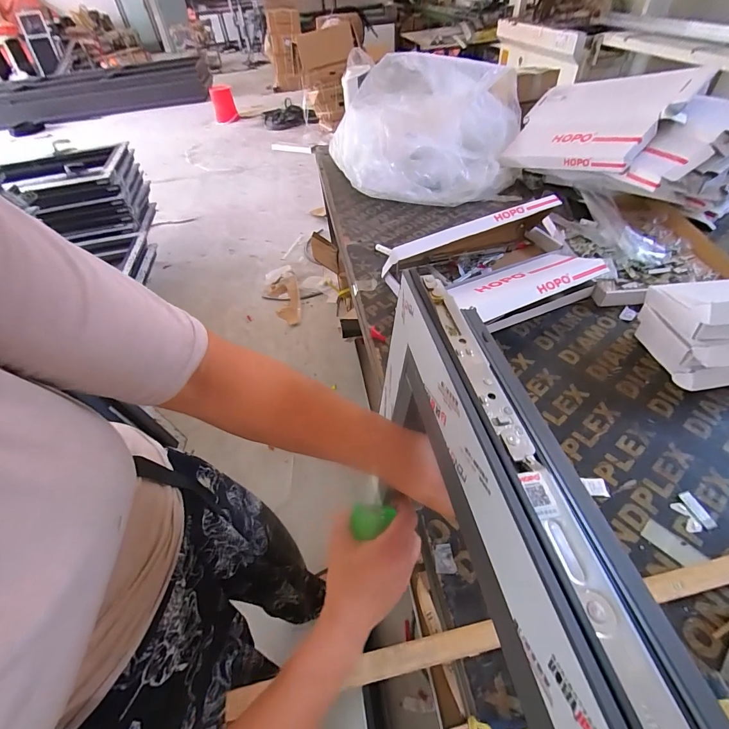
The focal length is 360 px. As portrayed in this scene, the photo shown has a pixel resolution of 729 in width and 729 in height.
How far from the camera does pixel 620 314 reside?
2.456 ft

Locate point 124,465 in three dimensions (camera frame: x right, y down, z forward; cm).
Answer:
(-16.6, 7.0, 24.9)

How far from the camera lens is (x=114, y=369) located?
23.2cm

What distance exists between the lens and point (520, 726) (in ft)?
1.16

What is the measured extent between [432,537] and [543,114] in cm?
136.2

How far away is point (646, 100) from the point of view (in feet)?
3.02

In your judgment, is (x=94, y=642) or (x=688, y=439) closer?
(x=94, y=642)

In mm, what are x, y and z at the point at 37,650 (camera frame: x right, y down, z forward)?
(-167, 146, 184)

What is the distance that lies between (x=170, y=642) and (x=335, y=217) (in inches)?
44.24

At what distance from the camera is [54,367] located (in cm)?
20.9

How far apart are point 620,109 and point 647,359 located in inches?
29.60

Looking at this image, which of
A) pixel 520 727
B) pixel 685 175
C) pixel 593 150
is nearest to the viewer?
pixel 520 727

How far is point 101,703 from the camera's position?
296 mm

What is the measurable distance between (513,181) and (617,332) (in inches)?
28.97

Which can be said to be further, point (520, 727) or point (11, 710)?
point (520, 727)

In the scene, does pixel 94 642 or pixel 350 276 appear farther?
pixel 350 276

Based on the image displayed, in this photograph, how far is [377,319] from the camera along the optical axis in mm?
811

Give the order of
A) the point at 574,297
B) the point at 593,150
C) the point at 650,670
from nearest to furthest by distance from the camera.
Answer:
the point at 650,670
the point at 574,297
the point at 593,150

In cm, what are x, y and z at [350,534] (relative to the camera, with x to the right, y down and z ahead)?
(-1.6, 18.5, 39.2)

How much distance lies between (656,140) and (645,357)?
2.143ft

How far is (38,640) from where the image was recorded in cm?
18.4

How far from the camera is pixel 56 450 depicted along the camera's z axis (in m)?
0.20

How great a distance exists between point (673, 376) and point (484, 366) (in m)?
0.61
